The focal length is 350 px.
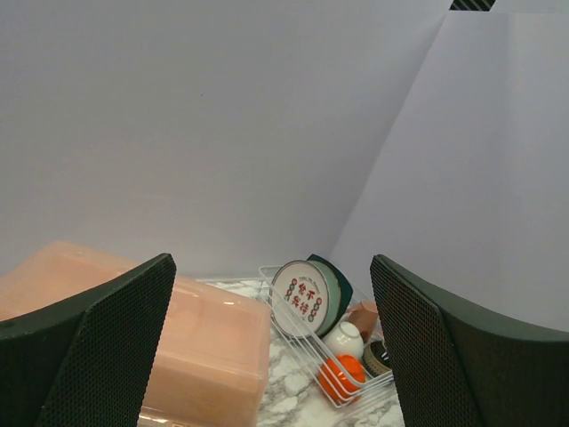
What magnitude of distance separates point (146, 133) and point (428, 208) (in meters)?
0.774

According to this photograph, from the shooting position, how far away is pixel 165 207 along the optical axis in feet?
2.768

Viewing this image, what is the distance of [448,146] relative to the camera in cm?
96.8

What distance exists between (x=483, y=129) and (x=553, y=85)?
0.165m

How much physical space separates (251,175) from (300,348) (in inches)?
18.44

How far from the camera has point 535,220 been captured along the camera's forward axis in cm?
79.4

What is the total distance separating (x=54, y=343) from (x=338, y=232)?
47.31 inches

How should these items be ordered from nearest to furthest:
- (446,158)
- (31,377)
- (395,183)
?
1. (31,377)
2. (446,158)
3. (395,183)

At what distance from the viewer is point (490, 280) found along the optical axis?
0.864 metres

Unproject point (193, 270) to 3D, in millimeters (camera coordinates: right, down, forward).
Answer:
(-265, 150, 985)

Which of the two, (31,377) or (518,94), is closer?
(31,377)

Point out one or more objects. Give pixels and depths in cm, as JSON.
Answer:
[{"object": "rack", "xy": [283, 311], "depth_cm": 94.0}]

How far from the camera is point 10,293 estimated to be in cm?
46.2

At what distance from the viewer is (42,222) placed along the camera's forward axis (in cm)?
71.4

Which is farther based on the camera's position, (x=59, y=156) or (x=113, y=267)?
(x=59, y=156)

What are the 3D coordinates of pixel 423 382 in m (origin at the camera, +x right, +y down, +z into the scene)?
(0.036, 0.044, 0.092)

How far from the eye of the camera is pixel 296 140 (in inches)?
37.28

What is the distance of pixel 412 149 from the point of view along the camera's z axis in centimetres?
105.6
